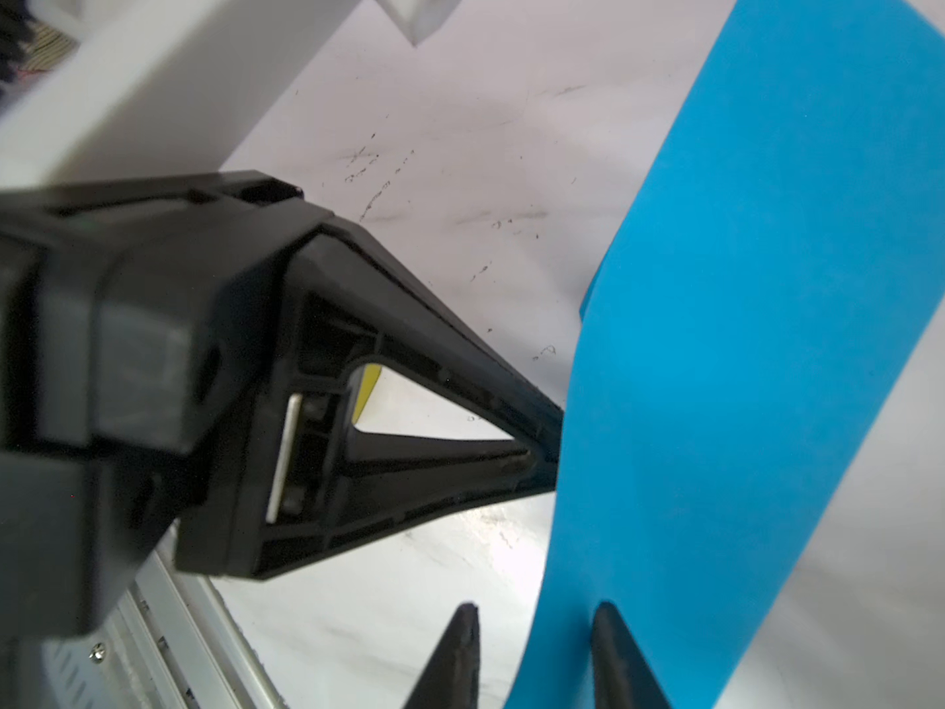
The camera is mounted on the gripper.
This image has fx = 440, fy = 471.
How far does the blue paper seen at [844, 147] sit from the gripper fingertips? 15.2 cm
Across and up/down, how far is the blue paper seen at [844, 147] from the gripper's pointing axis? right by 9.5 cm / up by 8.5 cm
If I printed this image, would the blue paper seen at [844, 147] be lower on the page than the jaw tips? no
